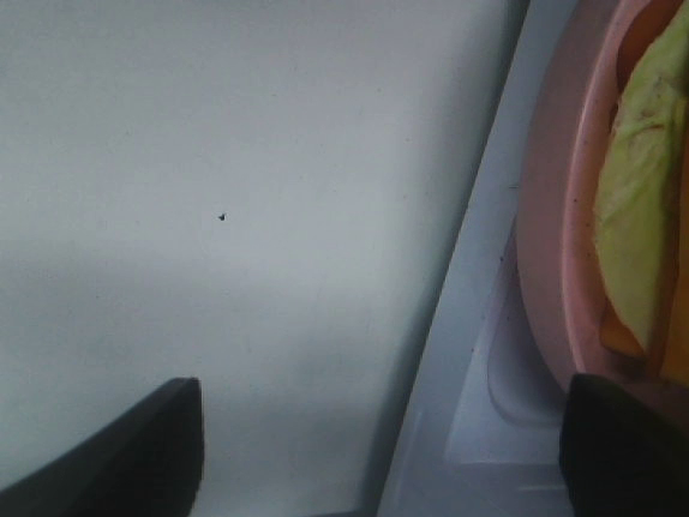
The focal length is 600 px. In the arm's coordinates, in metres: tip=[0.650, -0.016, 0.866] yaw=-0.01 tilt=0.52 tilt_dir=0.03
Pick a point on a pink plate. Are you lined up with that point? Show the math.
Pink plate: pixel (564, 296)
Spot straight below the gripper: (218, 255)
Offset right in the image ≈ 0.090 m
Offset up in the image ≈ -0.005 m
Image right, in the arm's axes = (cos(yaw), sin(yaw)) = (cos(-0.01), sin(-0.01)) = (1.000, -0.010)
Image up, in the arm's axes = (-sin(yaw), cos(yaw)) = (0.010, 1.000)
Move = offset right × image right + offset up × image up = 0.090 × (1.000, -0.010) + (-0.005) × (0.010, 1.000) = (0.090, -0.006) m
Target = tip + move = (0.650, -0.016) + (0.090, -0.006) = (0.740, -0.022) m
Length of the move = √(0.090² + (-0.006)²) = 0.090 m
Lined up (within 0.02 m)? 0.090 ≥ 0.02, so no
